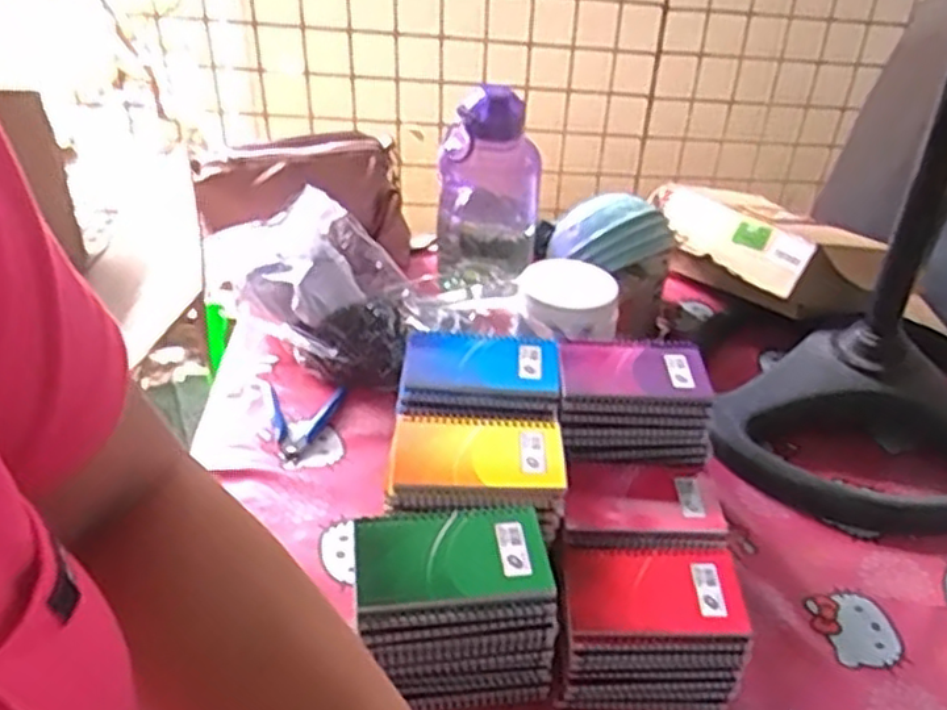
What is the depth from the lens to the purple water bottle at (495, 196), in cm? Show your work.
Opposite edges: (491, 84), (487, 278)
Physical size across the line of sight ≈ 23.7 cm
Size in pixels = √((491 - 487)² + (278 - 84)²) = 194 px
Focal length ≈ 840 px
Distance from the camera = focal length × physical size / size in pixels = 840 × 23.7 / 194 = 102.6 cm
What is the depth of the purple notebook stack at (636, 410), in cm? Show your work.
Opposite edges: (560, 400), (713, 400)
Physical size across the line of sight ≈ 13.9 cm
Size in pixels = 713 - 560 = 153 px
Distance from the camera = focal length × physical size / size in pixels = 840 × 13.9 / 153 = 76.3 cm
